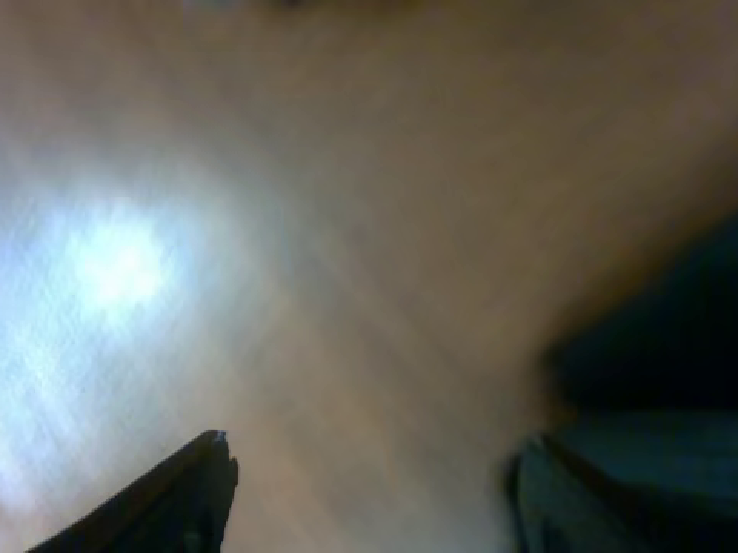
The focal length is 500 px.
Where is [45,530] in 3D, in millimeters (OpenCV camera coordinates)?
(-191, 150, 295)

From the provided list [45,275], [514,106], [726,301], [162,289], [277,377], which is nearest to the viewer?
[726,301]

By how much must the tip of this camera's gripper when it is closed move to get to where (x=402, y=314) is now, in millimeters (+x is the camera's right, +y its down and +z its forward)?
(14, -18, 126)

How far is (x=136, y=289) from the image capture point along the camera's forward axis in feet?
0.90

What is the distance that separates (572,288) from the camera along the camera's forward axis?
19.6 centimetres

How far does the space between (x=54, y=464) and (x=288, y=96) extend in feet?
0.82

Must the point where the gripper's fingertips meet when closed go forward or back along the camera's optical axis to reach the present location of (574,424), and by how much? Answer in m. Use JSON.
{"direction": "forward", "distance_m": 0.098}

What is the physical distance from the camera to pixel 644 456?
0.588ft

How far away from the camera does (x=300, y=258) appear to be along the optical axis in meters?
0.24

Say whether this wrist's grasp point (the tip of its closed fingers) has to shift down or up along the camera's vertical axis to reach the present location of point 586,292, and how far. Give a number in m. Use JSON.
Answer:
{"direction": "up", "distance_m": 0.028}

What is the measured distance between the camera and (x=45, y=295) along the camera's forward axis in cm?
30.0

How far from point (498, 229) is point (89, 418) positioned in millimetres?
248

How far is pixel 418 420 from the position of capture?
0.22 metres

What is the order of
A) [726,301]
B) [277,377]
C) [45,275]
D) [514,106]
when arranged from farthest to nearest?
1. [45,275]
2. [277,377]
3. [514,106]
4. [726,301]

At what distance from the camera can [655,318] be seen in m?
0.18

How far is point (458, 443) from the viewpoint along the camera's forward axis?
8.28 inches

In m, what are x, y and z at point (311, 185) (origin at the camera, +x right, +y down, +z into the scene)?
(-0.027, -0.044, 0.238)

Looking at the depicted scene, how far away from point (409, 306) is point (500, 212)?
0.06m

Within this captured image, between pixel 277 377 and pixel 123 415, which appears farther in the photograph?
pixel 123 415

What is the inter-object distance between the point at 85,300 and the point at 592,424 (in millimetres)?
271

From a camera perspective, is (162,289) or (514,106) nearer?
(514,106)

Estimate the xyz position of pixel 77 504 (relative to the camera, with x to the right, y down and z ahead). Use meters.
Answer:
(-0.167, 0.131, 0.286)

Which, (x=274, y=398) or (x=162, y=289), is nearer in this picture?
(x=274, y=398)

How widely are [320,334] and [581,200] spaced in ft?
0.42

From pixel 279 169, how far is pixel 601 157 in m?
0.14

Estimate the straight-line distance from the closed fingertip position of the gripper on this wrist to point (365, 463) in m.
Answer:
0.14

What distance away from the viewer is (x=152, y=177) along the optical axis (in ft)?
0.90
